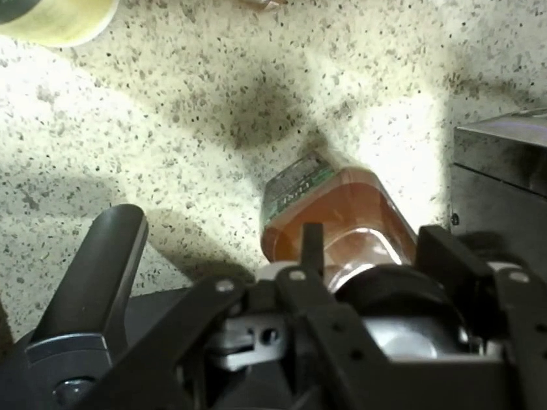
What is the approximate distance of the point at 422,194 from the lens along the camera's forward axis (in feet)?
1.172

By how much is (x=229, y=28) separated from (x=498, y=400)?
29.1 centimetres

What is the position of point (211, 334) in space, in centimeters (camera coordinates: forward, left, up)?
(10.5, 1.3, -2.8)

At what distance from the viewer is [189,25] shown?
1.048 feet

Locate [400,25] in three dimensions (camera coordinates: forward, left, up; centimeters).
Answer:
(32.7, -8.8, 12.4)

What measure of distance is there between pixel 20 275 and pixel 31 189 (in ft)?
0.214

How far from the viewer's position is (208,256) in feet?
1.173

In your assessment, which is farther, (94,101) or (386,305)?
(94,101)

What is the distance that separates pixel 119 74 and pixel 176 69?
38 mm

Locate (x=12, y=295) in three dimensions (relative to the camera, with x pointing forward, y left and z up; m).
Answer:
(0.355, 0.190, -0.066)

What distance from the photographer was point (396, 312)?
128 mm

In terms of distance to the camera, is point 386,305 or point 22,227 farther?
point 22,227

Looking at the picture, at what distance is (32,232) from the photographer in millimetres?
345

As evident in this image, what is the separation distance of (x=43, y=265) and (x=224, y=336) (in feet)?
0.951

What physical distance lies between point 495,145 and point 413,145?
0.276ft

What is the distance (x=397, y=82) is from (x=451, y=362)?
0.892ft

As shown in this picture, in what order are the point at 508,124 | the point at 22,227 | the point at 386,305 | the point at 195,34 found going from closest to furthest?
1. the point at 386,305
2. the point at 508,124
3. the point at 195,34
4. the point at 22,227

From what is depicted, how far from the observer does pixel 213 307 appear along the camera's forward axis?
0.369 ft

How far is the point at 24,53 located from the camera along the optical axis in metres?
0.318

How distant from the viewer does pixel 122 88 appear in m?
0.326

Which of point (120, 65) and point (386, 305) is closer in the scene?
point (386, 305)

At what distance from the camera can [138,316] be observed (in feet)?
1.012

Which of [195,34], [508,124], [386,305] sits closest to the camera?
[386,305]
